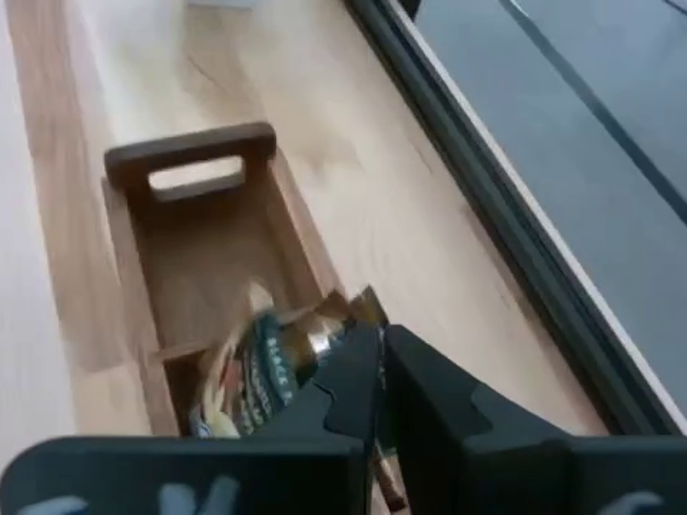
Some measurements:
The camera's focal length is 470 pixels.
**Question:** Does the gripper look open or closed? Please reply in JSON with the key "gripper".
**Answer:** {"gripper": "closed"}

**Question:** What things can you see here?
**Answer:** I can see a wooden tray with a handle, some shiny packets, a black gripper, a light wooden surface and a dark-edged frame beside a grey area.

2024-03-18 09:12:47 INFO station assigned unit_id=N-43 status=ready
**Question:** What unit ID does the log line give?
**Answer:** The unit ID is N-43.

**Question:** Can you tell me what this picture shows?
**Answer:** A dark gripper is over a wooden tray with a cut-out handle, which holds some shiny packets, on a light wooden surface.

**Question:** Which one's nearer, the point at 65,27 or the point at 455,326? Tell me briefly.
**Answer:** The closer one is the point at 455,326.

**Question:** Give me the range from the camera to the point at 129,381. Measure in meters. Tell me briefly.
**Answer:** It's roughly 0.199 m from the lens.

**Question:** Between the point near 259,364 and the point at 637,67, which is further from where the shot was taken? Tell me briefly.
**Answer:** Farther: the point at 637,67

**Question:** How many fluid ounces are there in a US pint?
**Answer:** There are 16 US fluid ounces in a US pint.

